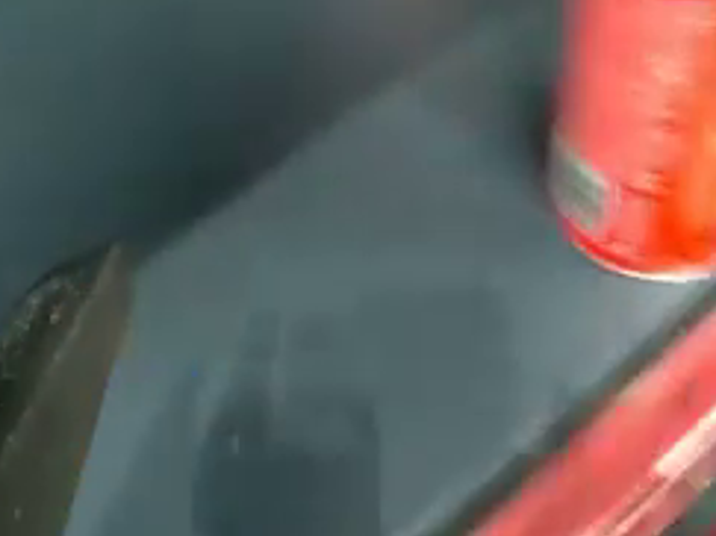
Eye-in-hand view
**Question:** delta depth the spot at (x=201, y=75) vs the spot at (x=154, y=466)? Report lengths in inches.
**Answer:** ~2.2 inches.

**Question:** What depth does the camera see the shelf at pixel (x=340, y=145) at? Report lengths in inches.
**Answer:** ~12.3 inches.

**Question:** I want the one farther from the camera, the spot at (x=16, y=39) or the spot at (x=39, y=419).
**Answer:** The spot at (x=16, y=39).

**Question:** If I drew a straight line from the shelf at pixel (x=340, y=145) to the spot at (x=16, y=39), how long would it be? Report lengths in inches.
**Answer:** ~4.8 inches.

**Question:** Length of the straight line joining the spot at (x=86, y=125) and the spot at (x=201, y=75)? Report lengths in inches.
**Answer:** ~1.6 inches.

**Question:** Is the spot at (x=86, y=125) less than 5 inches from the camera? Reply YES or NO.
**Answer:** NO.

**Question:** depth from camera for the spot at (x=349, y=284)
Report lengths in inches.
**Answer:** ~11.4 inches.

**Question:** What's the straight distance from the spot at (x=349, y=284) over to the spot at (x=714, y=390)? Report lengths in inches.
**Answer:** ~4.4 inches.

